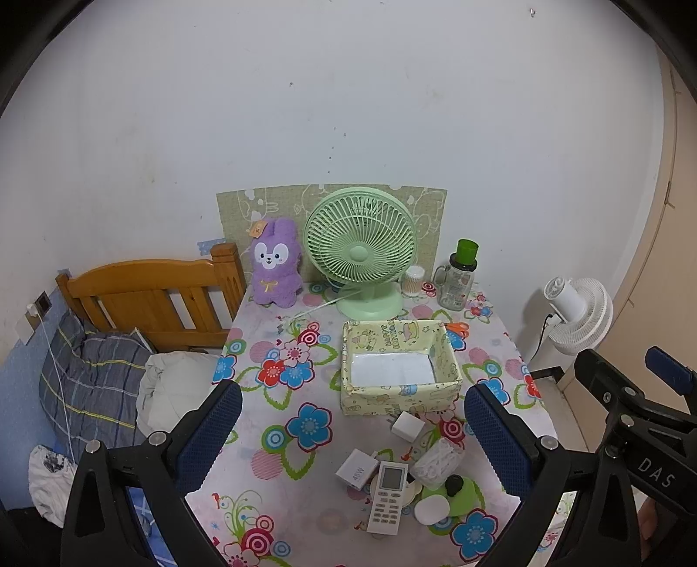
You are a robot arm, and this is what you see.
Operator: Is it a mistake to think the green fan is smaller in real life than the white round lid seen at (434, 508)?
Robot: yes
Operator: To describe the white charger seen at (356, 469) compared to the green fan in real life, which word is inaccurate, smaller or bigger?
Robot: bigger
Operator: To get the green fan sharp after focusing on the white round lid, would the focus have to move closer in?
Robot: no
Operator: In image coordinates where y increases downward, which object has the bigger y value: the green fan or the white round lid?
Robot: the white round lid
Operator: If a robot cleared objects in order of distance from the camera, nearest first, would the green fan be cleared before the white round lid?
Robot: no
